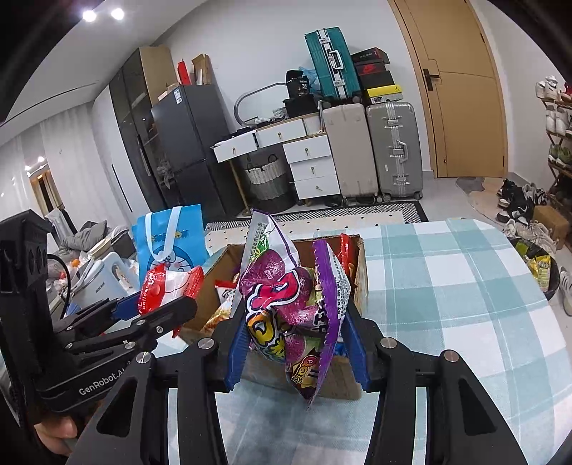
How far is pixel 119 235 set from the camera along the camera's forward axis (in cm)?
132.0

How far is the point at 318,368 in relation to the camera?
8.9cm

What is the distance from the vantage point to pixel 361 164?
1527 millimetres

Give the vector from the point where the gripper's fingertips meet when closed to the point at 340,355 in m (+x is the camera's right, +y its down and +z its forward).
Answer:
(0.030, 0.040, 0.012)

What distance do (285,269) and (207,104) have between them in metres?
2.405

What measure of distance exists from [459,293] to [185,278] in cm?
34.3

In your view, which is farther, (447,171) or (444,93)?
(447,171)

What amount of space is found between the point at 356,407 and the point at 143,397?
0.216m

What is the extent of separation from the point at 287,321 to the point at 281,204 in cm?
191.6

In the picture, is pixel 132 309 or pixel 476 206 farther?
pixel 476 206

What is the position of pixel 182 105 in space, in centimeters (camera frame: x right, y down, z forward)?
(-106.9, -133.7, 153.3)

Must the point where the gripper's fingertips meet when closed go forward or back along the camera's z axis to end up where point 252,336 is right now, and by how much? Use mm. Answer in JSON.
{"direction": "back", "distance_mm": 39}

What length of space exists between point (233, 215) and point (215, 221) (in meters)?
0.231

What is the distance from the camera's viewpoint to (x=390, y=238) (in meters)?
0.418

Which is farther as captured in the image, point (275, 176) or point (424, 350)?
point (275, 176)

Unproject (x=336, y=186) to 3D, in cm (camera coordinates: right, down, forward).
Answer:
(32.2, -49.8, 170.9)

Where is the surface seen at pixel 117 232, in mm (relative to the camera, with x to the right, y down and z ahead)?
(-1450, -126, 1339)

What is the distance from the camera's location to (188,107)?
1.561 m

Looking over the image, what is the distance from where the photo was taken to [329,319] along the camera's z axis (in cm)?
8.3

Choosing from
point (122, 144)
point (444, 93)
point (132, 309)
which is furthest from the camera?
point (122, 144)

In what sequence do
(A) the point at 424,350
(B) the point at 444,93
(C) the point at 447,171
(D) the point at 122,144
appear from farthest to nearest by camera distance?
(D) the point at 122,144, (C) the point at 447,171, (B) the point at 444,93, (A) the point at 424,350

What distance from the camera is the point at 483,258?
284mm

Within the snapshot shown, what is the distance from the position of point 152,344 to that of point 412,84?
2.369 metres

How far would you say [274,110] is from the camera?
174.2 cm

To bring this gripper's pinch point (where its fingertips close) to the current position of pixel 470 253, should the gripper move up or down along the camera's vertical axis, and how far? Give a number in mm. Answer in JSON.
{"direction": "up", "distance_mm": 27}

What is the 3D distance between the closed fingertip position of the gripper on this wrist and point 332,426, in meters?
0.156

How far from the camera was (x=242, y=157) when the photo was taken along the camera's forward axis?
2.069 meters
